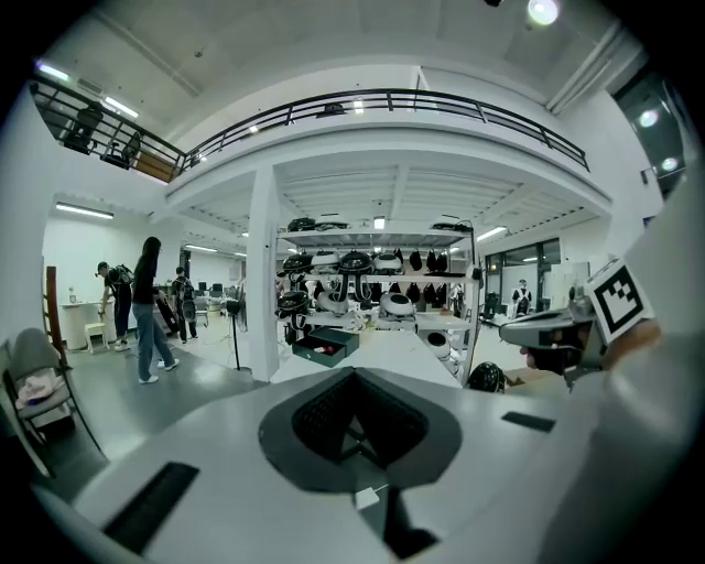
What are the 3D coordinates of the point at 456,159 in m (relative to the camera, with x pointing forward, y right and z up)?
(1.308, 1.065, 1.280)

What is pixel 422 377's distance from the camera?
57.5 cm

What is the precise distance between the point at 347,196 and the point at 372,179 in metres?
0.67

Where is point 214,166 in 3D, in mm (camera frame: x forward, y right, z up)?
(1597, -1884, 1598)

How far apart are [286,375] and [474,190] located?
3287 mm

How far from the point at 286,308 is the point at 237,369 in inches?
61.62

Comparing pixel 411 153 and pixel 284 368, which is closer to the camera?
pixel 284 368

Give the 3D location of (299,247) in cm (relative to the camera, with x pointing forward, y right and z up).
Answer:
(218.7, -72.9, 49.9)

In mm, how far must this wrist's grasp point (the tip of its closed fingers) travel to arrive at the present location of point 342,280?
1368

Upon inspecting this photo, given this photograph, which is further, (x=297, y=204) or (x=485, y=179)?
(x=297, y=204)

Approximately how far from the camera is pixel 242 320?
208.8 cm

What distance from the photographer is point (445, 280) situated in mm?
1370

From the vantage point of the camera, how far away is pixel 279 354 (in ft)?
5.57

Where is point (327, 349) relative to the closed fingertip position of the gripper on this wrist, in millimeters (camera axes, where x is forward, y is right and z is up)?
(649, -126, -262)

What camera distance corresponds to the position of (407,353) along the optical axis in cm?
81.4

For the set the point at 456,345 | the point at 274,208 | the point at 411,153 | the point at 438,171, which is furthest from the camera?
the point at 456,345

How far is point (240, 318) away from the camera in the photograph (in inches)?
82.40

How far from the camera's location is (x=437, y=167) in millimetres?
1812

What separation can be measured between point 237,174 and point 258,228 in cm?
88.5

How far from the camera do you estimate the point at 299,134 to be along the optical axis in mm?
1382

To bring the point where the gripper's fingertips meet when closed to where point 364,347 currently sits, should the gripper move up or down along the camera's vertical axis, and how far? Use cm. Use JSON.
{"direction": "down", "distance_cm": 30.3}

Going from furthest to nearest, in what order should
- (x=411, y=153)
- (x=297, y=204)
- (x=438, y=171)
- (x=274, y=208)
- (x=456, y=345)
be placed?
(x=297, y=204)
(x=456, y=345)
(x=438, y=171)
(x=274, y=208)
(x=411, y=153)

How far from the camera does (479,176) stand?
5.853 ft

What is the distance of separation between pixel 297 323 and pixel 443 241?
5.712ft

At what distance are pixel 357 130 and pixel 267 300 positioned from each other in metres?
1.99

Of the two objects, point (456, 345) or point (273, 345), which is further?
point (456, 345)

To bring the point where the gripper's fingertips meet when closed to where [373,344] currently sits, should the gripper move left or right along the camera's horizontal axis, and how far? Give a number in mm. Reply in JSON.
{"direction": "right", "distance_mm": 118}
